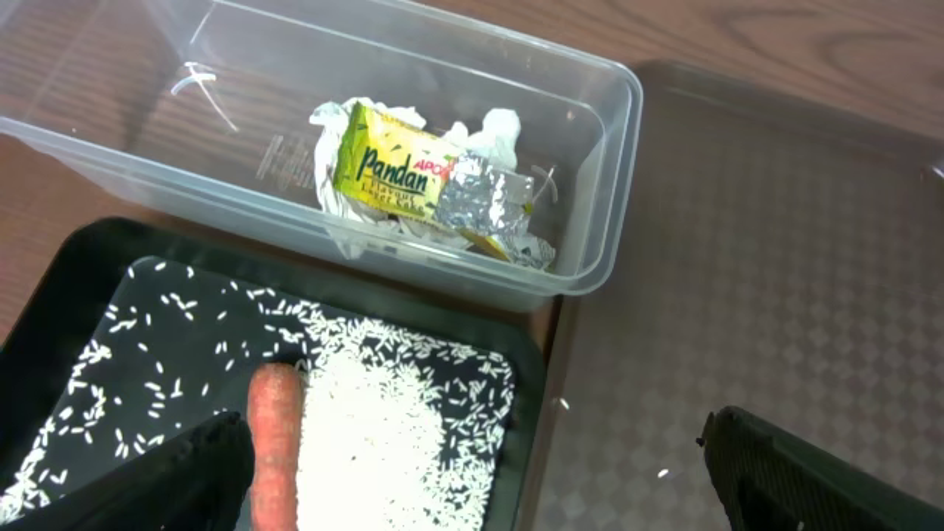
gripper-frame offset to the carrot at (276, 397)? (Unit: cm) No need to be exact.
The hand-frame displacement from the fingertips to the carrot at (276, 397) is 10 centimetres left, 10 centimetres down and 13 centimetres forward.
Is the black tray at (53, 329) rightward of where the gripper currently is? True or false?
False
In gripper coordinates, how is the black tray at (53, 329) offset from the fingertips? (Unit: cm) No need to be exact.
It's 23 centimetres left, 7 centimetres down and 14 centimetres forward.
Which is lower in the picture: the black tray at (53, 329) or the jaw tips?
In the picture, the jaw tips appear lower than the black tray at (53, 329).
